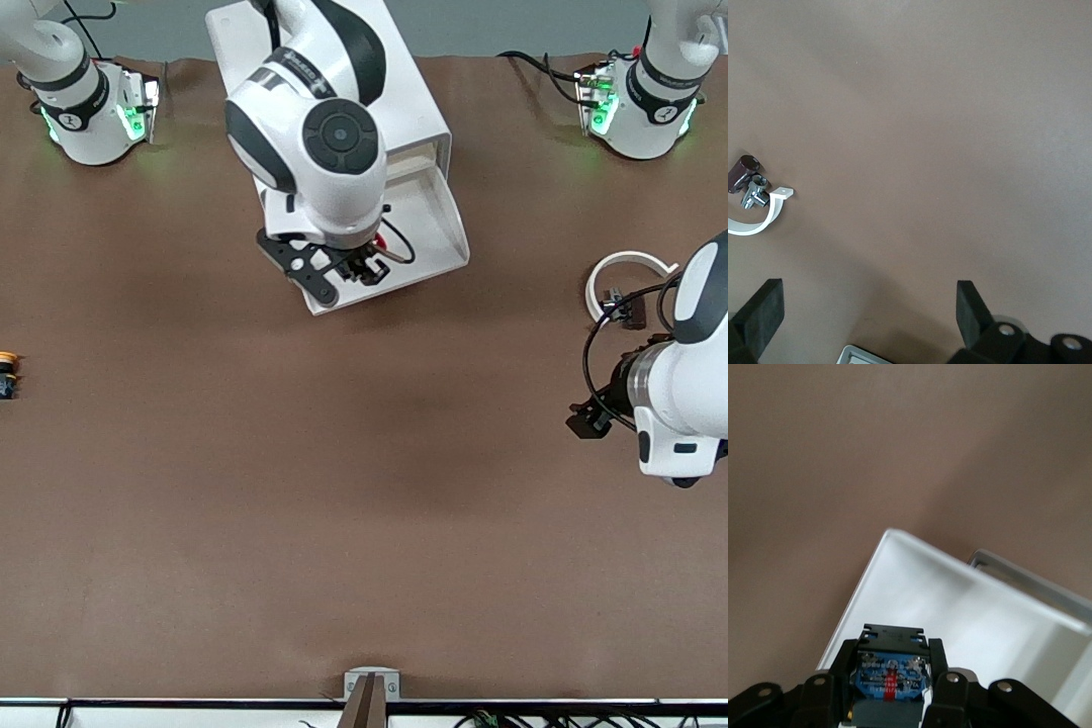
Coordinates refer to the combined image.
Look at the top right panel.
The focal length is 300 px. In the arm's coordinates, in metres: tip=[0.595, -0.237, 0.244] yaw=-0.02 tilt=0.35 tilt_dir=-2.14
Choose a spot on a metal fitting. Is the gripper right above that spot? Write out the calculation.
Metal fitting: at (757, 194)
Where the gripper would land: (914, 162)
Error right in the image ≈ -0.237 m
Error up in the image ≈ -0.058 m
Image right, in the arm's axes = (cos(yaw), sin(yaw)) = (cos(-0.02), sin(-0.02)) = (1.000, -0.020)
Image up, in the arm's axes = (-sin(yaw), cos(yaw)) = (0.020, 1.000)
Move = error right × image right + error up × image up = -0.237 × (1.000, -0.020) + (-0.058) × (0.020, 1.000) = (-0.238, -0.053) m
Goal = tip + move = (0.595, -0.237) + (-0.238, -0.053) = (0.357, -0.290) m
Distance to move = √((-0.238)² + (-0.053)²) = 0.244 m
Lined up (within 0.02 m)? 0.244 ≥ 0.02, so no
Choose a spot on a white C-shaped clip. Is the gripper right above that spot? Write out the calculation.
White C-shaped clip: at (729, 216)
Where the gripper would land: (914, 162)
Error right in the image ≈ -0.314 m
Error up in the image ≈ -0.111 m
Image right, in the arm's axes = (cos(yaw), sin(yaw)) = (cos(-0.02), sin(-0.02)) = (1.000, -0.020)
Image up, in the arm's axes = (-sin(yaw), cos(yaw)) = (0.020, 1.000)
Move = error right × image right + error up × image up = -0.314 × (1.000, -0.020) + (-0.111) × (0.020, 1.000) = (-0.316, -0.105) m
Goal = tip + move = (0.595, -0.237) + (-0.316, -0.105) = (0.279, -0.342) m
Distance to move = √((-0.316)² + (-0.105)²) = 0.333 m
Lined up (within 0.02 m)? 0.333 ≥ 0.02, so no
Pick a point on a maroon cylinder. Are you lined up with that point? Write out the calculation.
Maroon cylinder: at (739, 173)
Where the gripper would land: (914, 162)
Error right in the image ≈ -0.254 m
Error up in the image ≈ -0.021 m
Image right, in the arm's axes = (cos(yaw), sin(yaw)) = (cos(-0.02), sin(-0.02)) = (1.000, -0.020)
Image up, in the arm's axes = (-sin(yaw), cos(yaw)) = (0.020, 1.000)
Move = error right × image right + error up × image up = -0.254 × (1.000, -0.020) + (-0.021) × (0.020, 1.000) = (-0.254, -0.016) m
Goal = tip + move = (0.595, -0.237) + (-0.254, -0.016) = (0.341, -0.253) m
Distance to move = √((-0.254)² + (-0.016)²) = 0.255 m
Lined up (within 0.02 m)? 0.255 ≥ 0.02, so no
